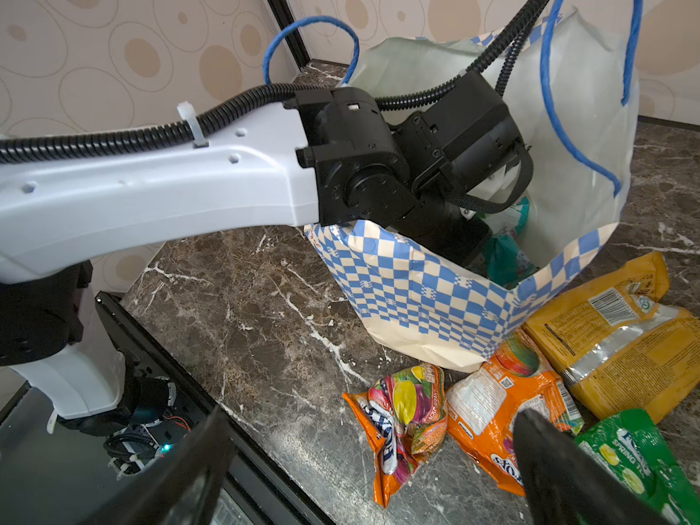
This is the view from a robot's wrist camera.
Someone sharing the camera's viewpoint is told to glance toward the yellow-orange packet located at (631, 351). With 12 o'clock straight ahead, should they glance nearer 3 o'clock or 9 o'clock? 3 o'clock.
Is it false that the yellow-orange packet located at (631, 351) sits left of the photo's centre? Yes.
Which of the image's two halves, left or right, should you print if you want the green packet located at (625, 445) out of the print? Left.
